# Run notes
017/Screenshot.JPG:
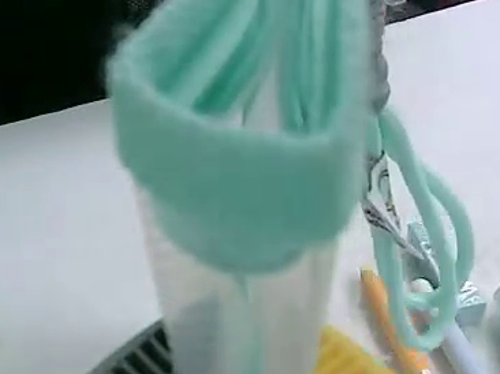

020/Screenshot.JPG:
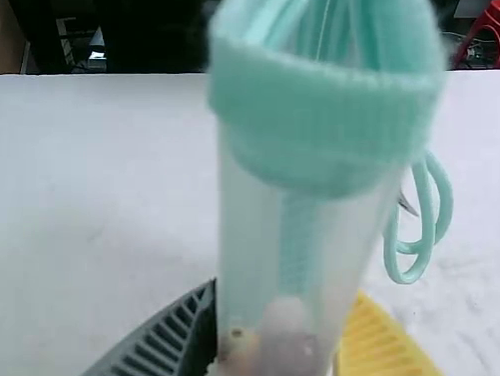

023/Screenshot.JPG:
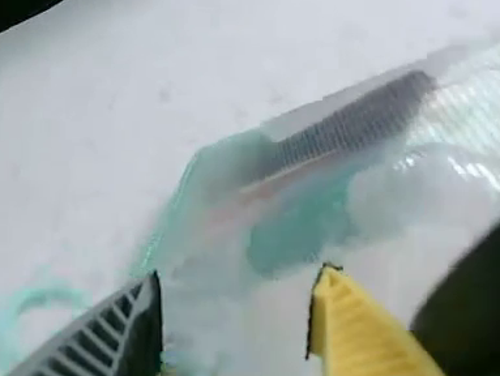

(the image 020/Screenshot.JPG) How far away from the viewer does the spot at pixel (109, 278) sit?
It's roughly 0.275 m from the lens.
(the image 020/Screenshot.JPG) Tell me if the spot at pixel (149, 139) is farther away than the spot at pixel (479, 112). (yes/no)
No.
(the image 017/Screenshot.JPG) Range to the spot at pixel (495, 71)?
Its depth is about 0.461 m.
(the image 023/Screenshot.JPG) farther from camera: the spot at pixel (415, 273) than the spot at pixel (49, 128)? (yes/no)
No.
